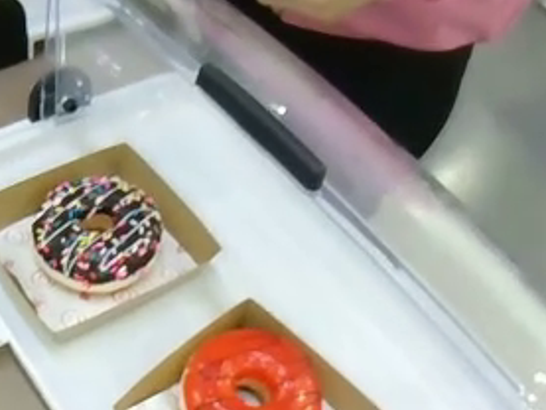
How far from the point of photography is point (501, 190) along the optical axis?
2189 millimetres

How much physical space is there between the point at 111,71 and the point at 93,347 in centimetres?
24.2

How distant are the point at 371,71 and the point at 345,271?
386mm

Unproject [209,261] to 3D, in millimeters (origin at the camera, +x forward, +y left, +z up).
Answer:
(534, 47, -42)

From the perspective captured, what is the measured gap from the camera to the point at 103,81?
58.7 centimetres

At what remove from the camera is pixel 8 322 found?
1.469 feet

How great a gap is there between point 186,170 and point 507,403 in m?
0.358

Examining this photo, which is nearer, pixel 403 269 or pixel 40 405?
pixel 403 269

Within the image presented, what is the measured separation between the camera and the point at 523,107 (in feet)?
8.386

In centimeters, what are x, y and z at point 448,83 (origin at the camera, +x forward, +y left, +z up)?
(91.2, -23.2, 15.9)

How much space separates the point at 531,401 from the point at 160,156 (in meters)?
0.384

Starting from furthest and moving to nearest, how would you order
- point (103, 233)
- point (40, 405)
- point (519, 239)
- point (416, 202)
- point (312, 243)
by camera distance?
point (519, 239) → point (312, 243) → point (103, 233) → point (40, 405) → point (416, 202)

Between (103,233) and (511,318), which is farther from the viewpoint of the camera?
(103,233)

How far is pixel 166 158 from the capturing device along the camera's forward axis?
1.959 feet

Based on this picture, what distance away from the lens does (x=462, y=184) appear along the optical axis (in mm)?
2163

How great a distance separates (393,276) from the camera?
0.336m

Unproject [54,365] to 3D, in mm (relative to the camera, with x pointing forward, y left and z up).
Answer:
(445, 143, -106)

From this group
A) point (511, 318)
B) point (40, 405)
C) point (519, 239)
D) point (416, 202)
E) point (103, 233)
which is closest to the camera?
point (511, 318)

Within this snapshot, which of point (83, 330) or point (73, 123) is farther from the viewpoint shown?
point (73, 123)

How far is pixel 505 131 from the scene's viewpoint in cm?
241.5

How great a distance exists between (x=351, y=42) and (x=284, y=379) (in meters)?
0.525

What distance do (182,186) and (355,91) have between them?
392 mm

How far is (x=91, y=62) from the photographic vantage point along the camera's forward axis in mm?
560
